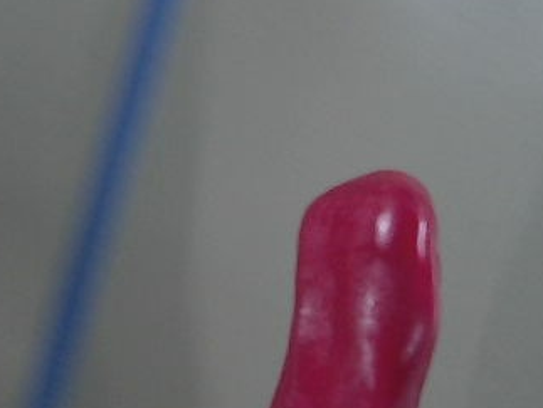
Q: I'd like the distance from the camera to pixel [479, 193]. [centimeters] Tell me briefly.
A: Pixel [479, 193] is at a depth of 27.1 cm.
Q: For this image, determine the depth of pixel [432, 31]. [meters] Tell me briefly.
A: The z-distance from the camera to pixel [432, 31] is 0.275 m.
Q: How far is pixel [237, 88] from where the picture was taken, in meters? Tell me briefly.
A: The camera is separated from pixel [237, 88] by 0.261 m.
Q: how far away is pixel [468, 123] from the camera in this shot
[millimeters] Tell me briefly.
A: Pixel [468, 123] is at a depth of 273 mm.
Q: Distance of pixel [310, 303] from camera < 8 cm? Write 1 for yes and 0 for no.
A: 0
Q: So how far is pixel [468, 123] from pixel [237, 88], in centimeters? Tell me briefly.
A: The estimated distance from pixel [237, 88] to pixel [468, 123] is 8.1 cm.
